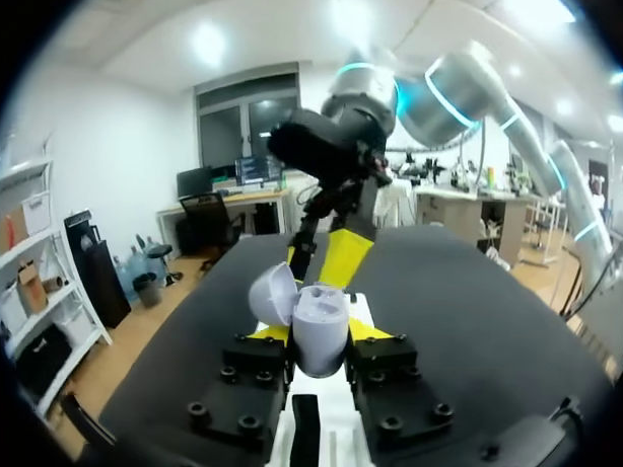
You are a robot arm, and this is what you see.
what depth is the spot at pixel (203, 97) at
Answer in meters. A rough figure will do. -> 2.59m
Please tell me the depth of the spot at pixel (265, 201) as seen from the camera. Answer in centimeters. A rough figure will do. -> 205cm
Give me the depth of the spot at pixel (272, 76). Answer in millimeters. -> 2440mm
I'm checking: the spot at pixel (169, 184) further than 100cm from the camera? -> yep
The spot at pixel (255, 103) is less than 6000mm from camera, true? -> yep
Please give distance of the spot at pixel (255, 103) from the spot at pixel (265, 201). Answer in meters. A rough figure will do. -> 1.71m
